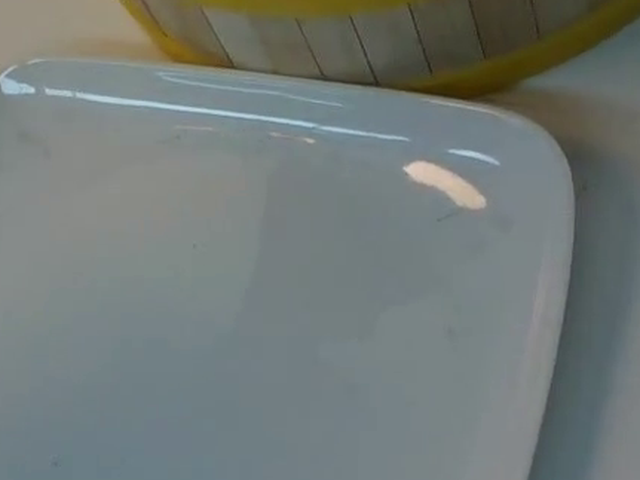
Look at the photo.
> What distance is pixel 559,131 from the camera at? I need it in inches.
18.2 inches
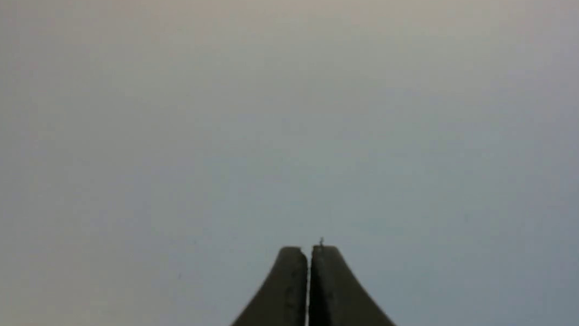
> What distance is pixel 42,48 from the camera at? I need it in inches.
21.5 inches
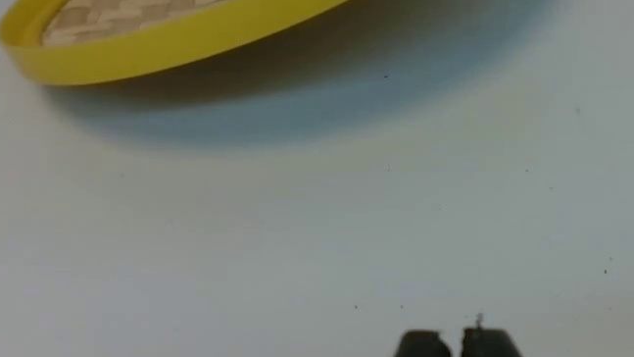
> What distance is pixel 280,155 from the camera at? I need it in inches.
14.6 inches
